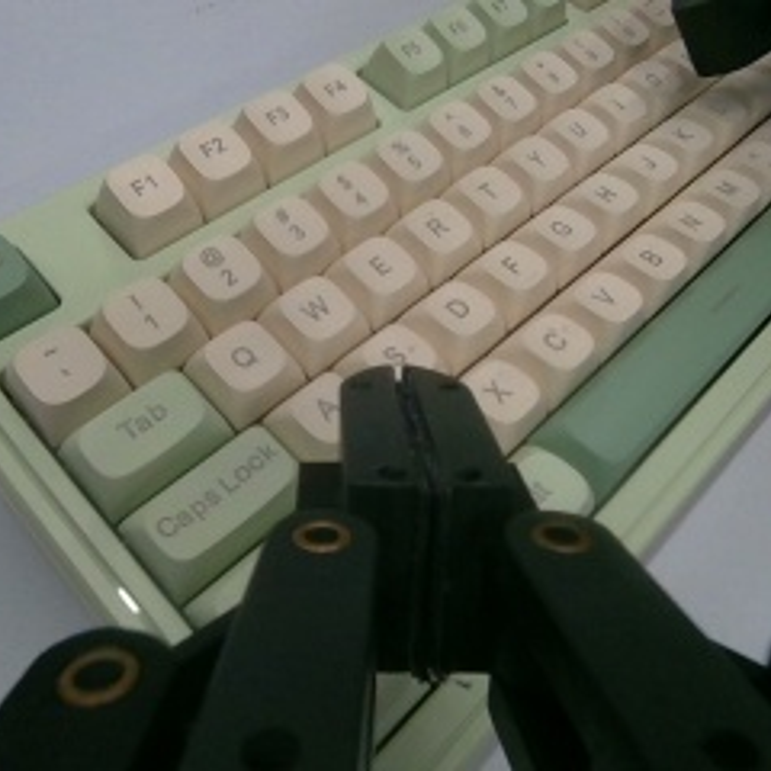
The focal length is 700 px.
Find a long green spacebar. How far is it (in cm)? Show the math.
Pixel: (605, 425)
Edges: (668, 307), (728, 360)
Size in pixels = sqrt((728 - 668)**2 + (360 - 307)**2) = 80 px
True size ~ 1.7 cm
Depth = focal length * true size / size in pixels = 700 * 1.7 / 80 = 14.9 cm
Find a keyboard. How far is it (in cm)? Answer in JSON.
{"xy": [515, 210], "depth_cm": 16.8}
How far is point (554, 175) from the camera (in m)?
0.174
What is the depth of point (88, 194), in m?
0.160
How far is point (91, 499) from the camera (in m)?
0.124
